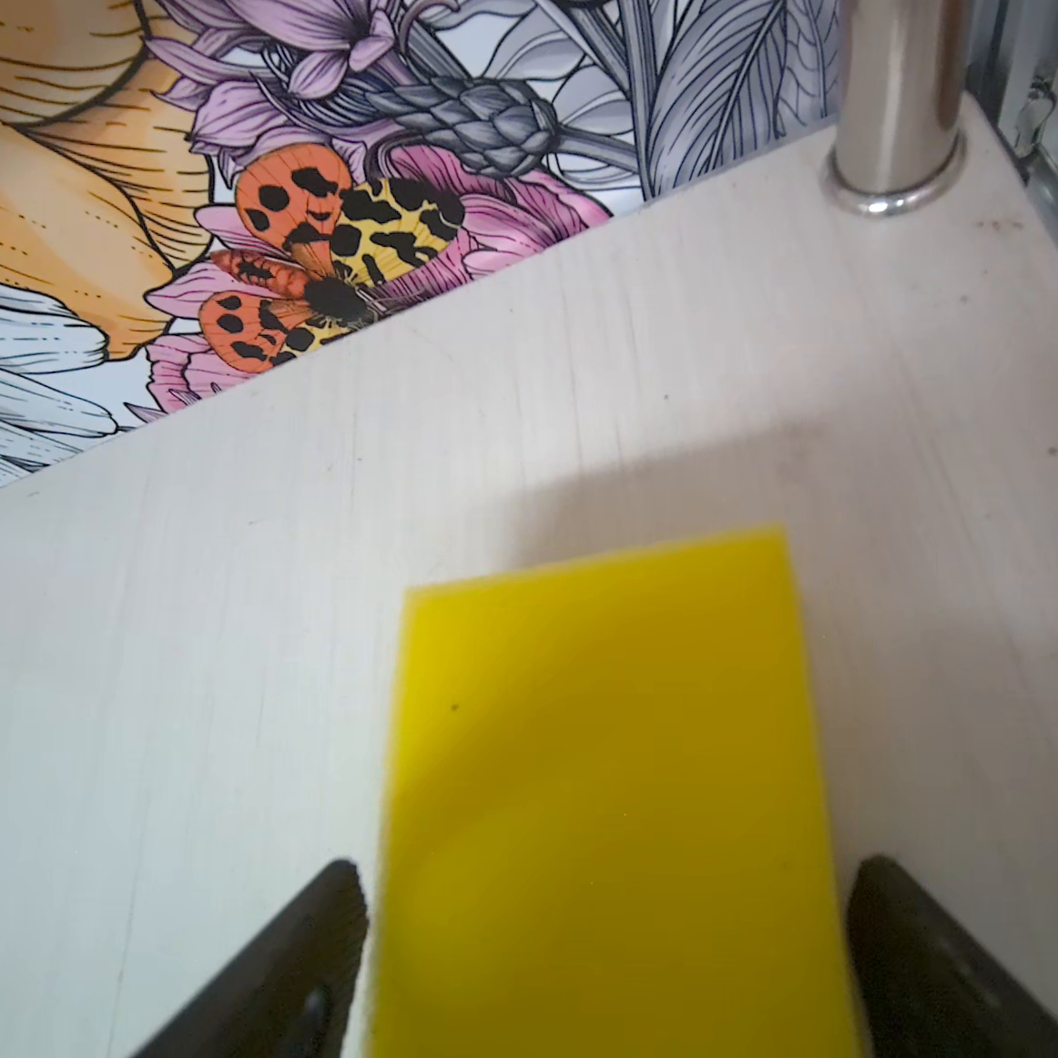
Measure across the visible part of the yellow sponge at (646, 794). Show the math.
Actual size ≈ 6.9 cm
Edges: (387, 794), (825, 794)
Size in pixels = 825 - 387 = 438 px
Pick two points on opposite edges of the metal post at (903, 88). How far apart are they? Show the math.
Actual size ≈ 2.5 cm
Edges: (842, 84), (962, 93)
Size in pixels = √((962 - 842)² + (93 - 84)²) = 120 px
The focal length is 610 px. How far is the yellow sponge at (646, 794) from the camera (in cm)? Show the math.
Depth = focal length × actual size / size in pixels = 610 × 6.9 / 438 = 9.6 cm
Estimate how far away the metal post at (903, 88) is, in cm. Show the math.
Depth = focal length × actual size / size in pixels = 610 × 2.5 / 120 = 12.7 cm
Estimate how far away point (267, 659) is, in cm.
17.2
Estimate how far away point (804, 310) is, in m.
0.152
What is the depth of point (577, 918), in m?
0.087
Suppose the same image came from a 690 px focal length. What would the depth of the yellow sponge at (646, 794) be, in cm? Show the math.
Depth = focal length × actual size / size in pixels = 690 × 6.9 / 438 = 10.9 cm
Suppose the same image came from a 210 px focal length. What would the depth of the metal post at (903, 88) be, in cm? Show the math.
Depth = focal length × actual size / size in pixels = 210 × 2.5 / 120 = 4.4 cm
